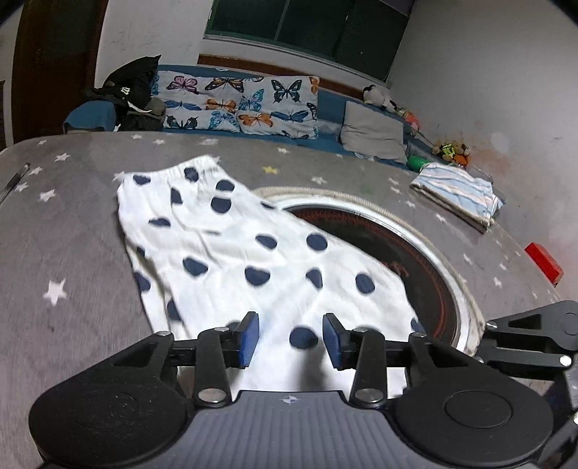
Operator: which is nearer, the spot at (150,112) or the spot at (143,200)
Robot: the spot at (143,200)
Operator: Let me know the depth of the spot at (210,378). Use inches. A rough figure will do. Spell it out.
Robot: three inches
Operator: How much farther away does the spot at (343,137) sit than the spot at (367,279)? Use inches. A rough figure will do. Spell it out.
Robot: sixty-five inches
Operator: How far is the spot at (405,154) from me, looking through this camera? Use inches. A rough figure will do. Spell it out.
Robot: eighty-two inches
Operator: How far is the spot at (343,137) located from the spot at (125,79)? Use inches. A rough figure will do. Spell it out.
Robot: sixty-three inches
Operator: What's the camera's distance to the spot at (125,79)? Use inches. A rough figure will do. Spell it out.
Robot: forty-five inches
